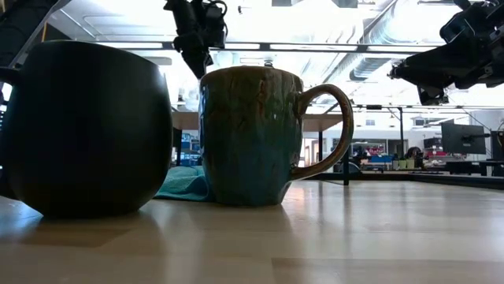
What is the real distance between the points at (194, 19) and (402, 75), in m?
0.486
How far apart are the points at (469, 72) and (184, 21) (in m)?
0.570
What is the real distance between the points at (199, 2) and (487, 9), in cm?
58.2
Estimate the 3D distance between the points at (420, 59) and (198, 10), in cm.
52.9
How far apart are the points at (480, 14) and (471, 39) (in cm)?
5.9
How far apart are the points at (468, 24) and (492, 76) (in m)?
0.083
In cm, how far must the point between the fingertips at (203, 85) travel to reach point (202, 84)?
0.6
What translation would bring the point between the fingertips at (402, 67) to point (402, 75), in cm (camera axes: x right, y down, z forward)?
0.6, 0.9, 1.1
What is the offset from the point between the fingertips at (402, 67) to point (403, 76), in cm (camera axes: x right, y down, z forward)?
0.8, 1.0, 1.1
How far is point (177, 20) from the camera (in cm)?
62.9
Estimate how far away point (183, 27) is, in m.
0.626
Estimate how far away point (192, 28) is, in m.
0.628
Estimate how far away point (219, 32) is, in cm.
63.1
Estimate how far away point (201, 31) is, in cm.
63.3
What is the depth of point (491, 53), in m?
0.340
